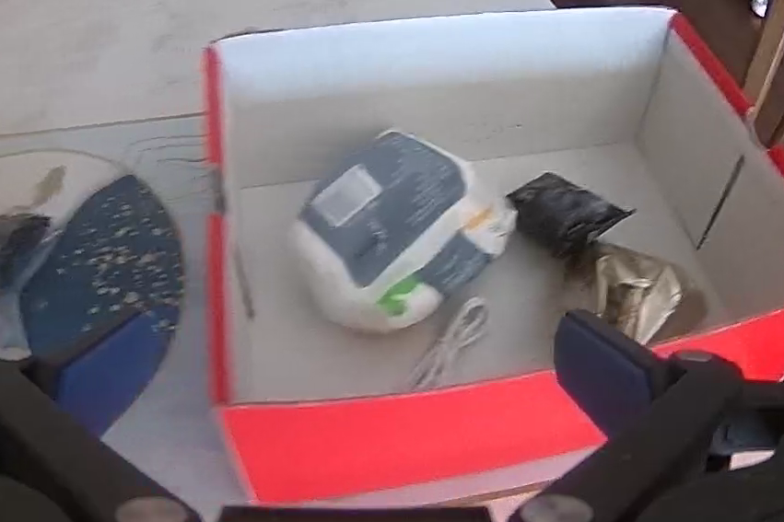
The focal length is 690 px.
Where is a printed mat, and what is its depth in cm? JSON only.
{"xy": [115, 257], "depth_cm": 38.9}
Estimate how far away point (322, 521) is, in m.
0.06
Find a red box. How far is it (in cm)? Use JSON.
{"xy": [401, 436], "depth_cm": 23.8}
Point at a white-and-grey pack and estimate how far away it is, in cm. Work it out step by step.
Location: (396, 234)
Opposite edges: (334, 173), (450, 298)
Apparent size = sqrt((450 - 334)^2 + (298 - 173)^2) = 171 px
True size ≈ 8.6 cm
Distance from the camera = focal length * true size / apparent size = 690 * 8.6 / 171 = 34.7 cm
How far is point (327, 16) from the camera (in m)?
0.57
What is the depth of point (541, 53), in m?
0.39
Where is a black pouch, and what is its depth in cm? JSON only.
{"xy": [567, 215], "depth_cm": 36.2}
